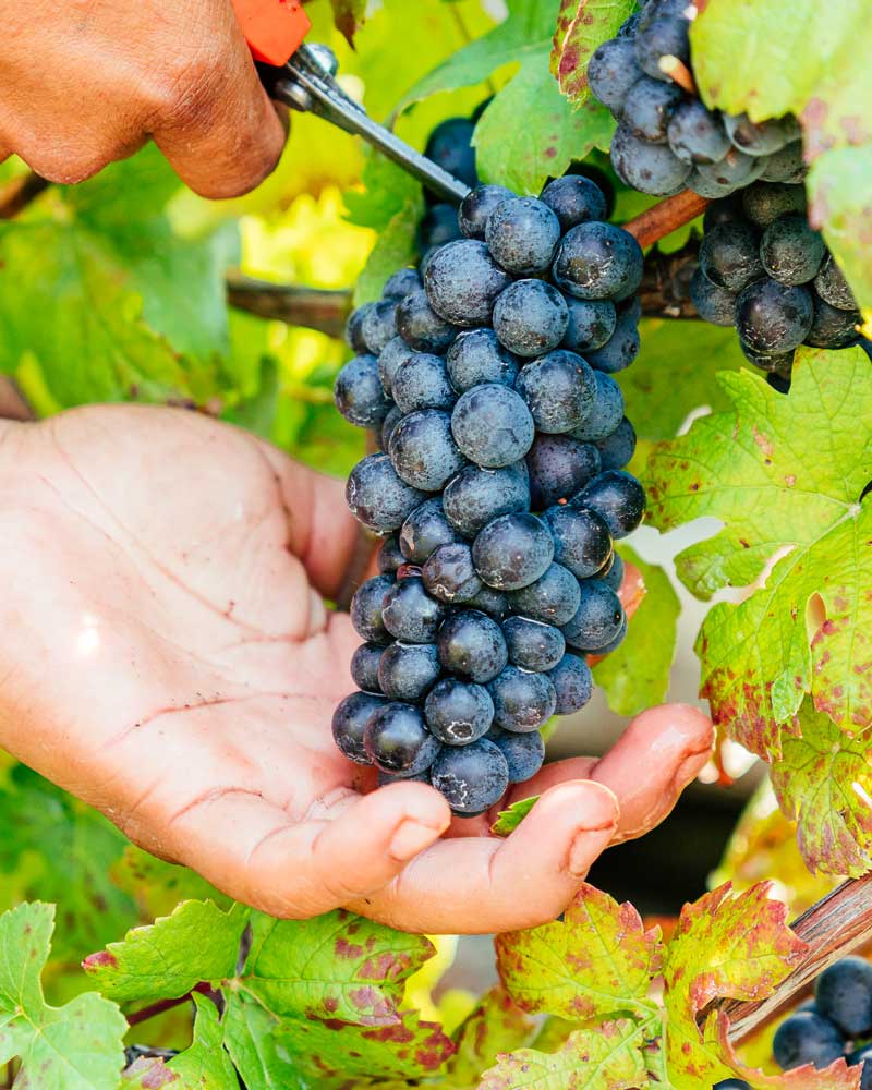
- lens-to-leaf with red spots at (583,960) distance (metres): 0.324
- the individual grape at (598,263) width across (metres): 0.015
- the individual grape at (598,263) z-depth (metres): 0.307
